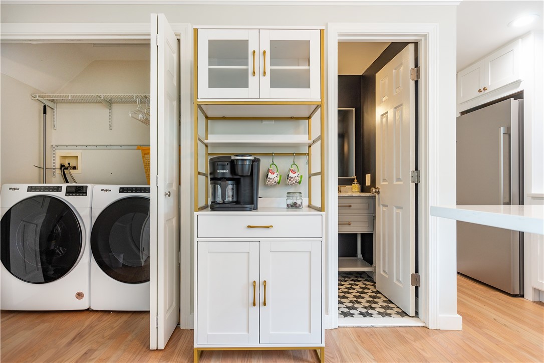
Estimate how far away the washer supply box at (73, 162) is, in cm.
317.0
